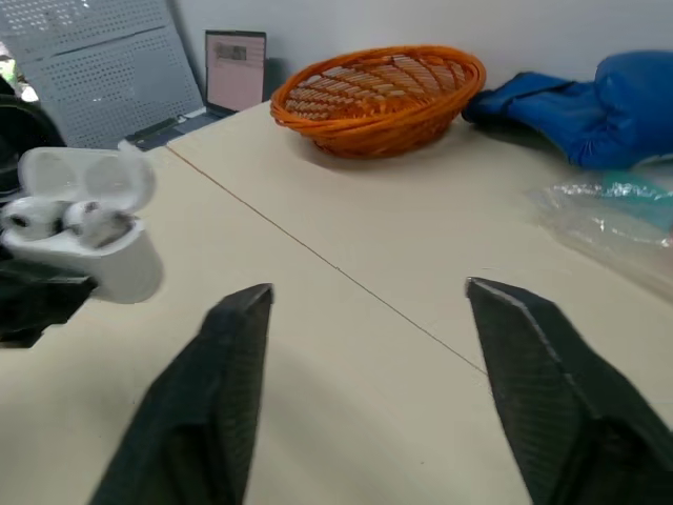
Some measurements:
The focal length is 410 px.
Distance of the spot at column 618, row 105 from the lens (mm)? Depth: 328mm.
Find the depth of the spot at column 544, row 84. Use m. Roughly 0.484m.
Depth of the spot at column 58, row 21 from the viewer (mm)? Roughly 1145mm.
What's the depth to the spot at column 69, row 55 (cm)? Somewhere near 119.4cm.
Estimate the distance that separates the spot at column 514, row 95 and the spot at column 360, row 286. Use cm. It's about 31.1cm.
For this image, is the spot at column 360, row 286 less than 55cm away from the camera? yes
